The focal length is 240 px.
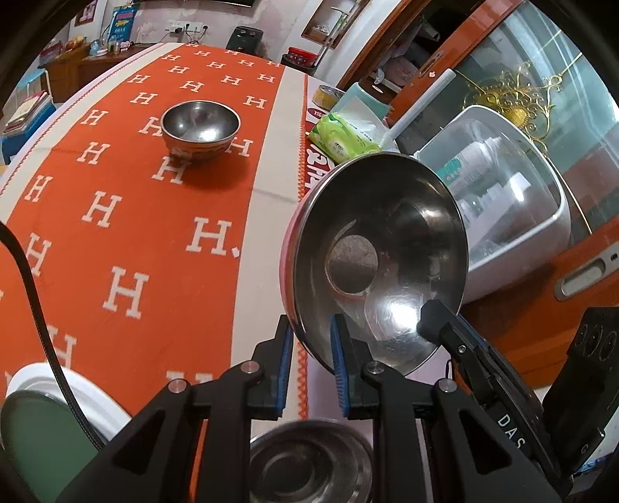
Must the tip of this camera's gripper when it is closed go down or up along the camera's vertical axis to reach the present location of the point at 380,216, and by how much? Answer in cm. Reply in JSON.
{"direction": "up", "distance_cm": 6.4}

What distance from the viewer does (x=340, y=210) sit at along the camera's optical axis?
5.17 inches

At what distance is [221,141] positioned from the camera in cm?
24.9

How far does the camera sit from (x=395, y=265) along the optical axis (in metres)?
0.154

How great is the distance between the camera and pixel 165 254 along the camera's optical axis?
8.71 inches

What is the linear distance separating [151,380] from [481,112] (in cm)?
55.4

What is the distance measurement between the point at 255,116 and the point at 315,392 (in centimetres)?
46.3

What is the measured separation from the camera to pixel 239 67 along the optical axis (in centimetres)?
46.7

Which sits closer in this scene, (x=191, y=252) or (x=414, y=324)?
(x=414, y=324)

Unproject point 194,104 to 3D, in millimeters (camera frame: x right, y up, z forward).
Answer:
(-165, 230, 260)

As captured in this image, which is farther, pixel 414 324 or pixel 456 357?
pixel 414 324

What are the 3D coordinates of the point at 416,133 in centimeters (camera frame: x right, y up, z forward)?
(30.2, 36.3, 54.6)

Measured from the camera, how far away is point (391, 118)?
0.647 metres

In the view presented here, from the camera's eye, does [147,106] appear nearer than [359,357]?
No

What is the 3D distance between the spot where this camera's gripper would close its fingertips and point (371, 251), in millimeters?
63

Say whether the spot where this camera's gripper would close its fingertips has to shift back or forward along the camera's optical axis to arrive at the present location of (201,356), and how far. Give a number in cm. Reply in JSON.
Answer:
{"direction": "forward", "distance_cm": 6.7}

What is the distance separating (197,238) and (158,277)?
0.063 metres

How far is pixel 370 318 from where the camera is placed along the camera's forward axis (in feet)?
0.479

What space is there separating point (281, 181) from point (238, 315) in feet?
0.679

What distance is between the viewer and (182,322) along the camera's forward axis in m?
0.203

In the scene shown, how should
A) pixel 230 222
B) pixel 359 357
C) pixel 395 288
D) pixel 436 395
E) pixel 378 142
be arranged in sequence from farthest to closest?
pixel 378 142 > pixel 230 222 > pixel 395 288 > pixel 359 357 > pixel 436 395

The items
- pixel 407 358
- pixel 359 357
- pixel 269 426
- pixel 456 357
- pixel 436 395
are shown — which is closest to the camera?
pixel 436 395

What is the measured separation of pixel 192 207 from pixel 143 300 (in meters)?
0.124

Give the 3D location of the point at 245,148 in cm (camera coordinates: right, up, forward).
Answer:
(-10.0, 18.2, 33.9)

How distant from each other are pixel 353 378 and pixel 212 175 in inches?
12.00

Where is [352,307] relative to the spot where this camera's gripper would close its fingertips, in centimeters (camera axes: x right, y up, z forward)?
(2.8, 0.7, 1.6)

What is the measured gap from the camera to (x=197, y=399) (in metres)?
0.062
